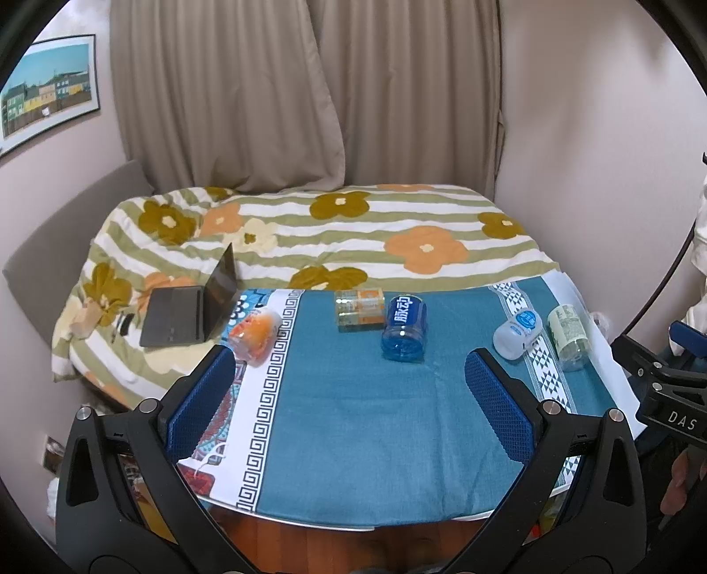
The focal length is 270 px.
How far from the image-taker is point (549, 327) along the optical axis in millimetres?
408

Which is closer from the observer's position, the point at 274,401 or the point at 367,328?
the point at 274,401

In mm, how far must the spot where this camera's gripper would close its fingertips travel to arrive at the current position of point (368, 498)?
254

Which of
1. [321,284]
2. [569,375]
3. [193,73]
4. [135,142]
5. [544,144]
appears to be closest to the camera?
[569,375]

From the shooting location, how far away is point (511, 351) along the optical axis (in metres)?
0.354

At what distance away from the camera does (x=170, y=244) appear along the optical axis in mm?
972

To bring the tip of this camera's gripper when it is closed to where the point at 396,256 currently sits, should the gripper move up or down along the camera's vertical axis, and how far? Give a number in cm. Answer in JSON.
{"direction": "up", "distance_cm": 8.3}

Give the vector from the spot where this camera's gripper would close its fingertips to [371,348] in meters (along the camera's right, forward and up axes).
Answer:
(0.033, 0.286, -0.086)

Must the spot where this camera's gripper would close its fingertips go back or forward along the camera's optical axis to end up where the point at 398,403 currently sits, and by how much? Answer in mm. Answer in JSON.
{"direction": "forward", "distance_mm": 208}

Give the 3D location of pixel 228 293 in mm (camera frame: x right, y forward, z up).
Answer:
(-391, 807, -73)

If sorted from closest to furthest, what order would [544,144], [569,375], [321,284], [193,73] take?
[569,375] → [321,284] → [544,144] → [193,73]

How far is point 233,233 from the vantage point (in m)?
1.080

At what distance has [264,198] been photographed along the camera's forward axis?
1248 mm

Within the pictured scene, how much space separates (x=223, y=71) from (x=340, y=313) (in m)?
1.371

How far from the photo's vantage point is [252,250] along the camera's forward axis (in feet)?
3.231

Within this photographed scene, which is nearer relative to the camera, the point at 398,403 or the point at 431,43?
the point at 398,403

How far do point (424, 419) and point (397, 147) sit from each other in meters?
1.359

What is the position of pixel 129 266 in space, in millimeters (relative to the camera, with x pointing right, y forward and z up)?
(-860, 801, 16)

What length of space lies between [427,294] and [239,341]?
345mm

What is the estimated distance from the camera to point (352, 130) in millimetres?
1303

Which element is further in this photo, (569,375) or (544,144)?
(544,144)

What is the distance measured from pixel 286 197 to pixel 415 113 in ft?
2.619

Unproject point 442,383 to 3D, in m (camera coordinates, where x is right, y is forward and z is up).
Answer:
(0.132, 0.356, -0.163)

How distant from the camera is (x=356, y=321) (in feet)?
1.411

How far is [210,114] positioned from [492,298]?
1.498 m

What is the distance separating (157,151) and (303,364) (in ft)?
5.063

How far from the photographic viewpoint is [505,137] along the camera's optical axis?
3.838ft
